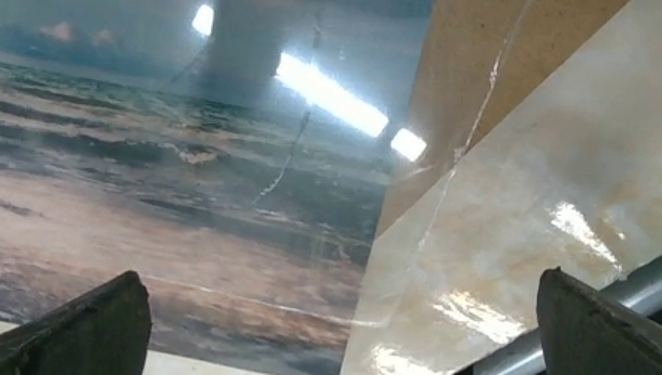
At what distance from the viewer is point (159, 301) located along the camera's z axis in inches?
8.04

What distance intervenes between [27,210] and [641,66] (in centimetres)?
16.0

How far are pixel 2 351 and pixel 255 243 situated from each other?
0.09 metres

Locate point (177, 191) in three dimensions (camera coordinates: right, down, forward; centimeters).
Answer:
(-3.9, 0.1, 16.8)

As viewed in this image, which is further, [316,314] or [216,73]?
[316,314]

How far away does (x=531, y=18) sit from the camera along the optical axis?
12.2 cm

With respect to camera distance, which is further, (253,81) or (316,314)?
(316,314)

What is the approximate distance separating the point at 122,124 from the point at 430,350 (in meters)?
0.12

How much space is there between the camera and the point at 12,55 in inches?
5.72

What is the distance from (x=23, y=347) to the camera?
95mm

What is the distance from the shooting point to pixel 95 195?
17.4 centimetres

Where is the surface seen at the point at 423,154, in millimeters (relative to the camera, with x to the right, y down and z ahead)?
(22, -8, 150)

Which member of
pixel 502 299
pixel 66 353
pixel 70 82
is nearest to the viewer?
pixel 66 353

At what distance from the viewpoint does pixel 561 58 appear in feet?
0.42

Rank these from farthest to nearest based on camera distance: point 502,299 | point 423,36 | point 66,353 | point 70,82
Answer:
point 502,299 > point 70,82 > point 423,36 > point 66,353

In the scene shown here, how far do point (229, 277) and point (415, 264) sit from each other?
0.182ft

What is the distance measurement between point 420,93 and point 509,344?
10.2 centimetres

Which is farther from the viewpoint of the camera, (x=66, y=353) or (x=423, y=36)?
(x=423, y=36)

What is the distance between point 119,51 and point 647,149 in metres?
0.12

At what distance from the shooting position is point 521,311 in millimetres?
189

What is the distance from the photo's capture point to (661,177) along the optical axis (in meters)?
0.14

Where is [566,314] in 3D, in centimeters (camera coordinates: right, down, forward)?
(4.7, 2.5, 12.5)

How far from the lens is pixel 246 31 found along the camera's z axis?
0.13 metres
